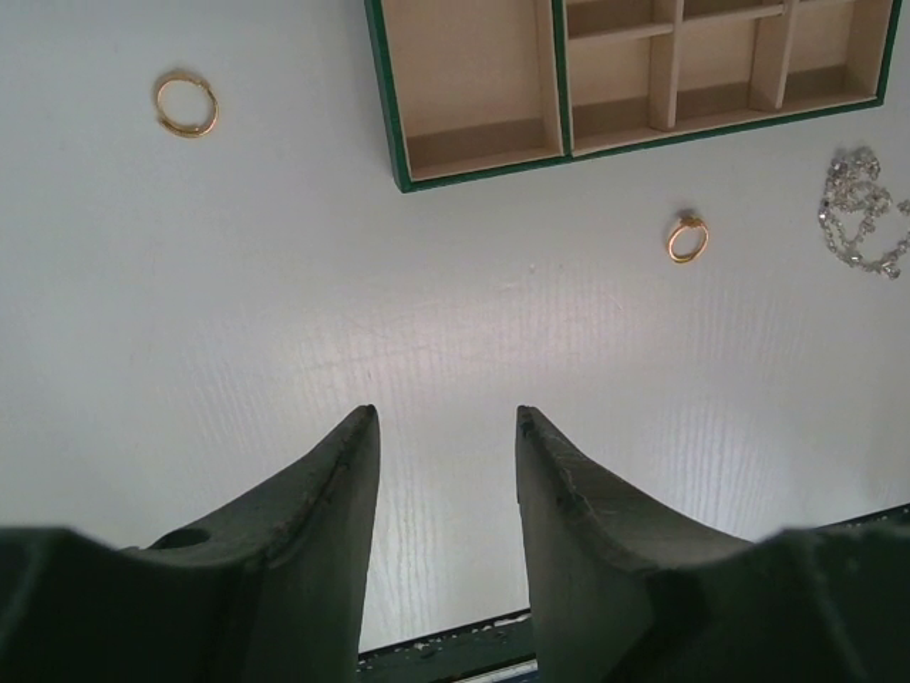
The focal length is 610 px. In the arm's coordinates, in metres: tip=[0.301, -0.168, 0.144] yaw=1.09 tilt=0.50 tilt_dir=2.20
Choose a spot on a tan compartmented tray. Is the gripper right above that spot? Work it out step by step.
Tan compartmented tray: pixel (531, 84)
Where the gripper would land: (376, 257)
Offset right in the picture ≈ 0.065 m
Offset up in the picture ≈ 0.069 m
Picture right, in the arm's axes = (cos(yaw), sin(yaw)) = (cos(1.09), sin(1.09)) = (0.462, 0.887)
Picture up, in the arm's axes = (-sin(yaw), cos(yaw)) = (-0.887, 0.462)
Move = offset right × picture right + offset up × picture up = 0.065 × (0.462, 0.887) + 0.069 × (-0.887, 0.462) = (-0.031, 0.090) m
Goal = tip + move = (0.301, -0.168) + (-0.031, 0.090) = (0.270, -0.078) m
Distance to move = √((-0.031)² + 0.090²) = 0.095 m
Lined up (within 0.02 m)? 0.095 ≥ 0.02, so no
